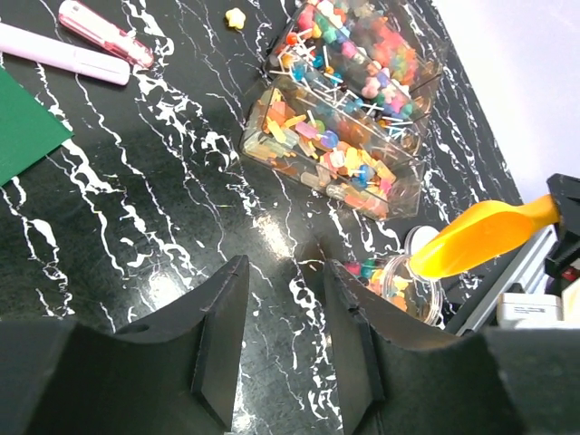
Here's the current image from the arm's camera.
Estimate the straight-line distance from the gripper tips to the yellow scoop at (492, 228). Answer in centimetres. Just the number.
29.0
